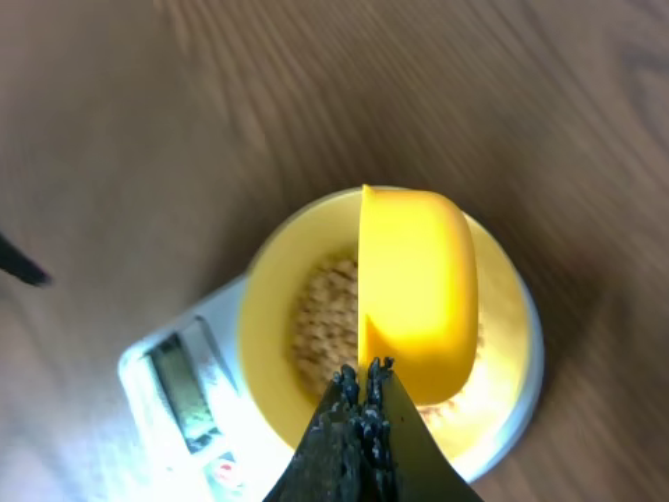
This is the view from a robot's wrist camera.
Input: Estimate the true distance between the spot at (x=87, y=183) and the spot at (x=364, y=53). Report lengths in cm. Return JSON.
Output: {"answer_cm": 22.7}
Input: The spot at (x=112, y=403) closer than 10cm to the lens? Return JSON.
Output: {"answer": false}
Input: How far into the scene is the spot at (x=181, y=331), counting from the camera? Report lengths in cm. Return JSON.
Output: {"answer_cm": 26.8}
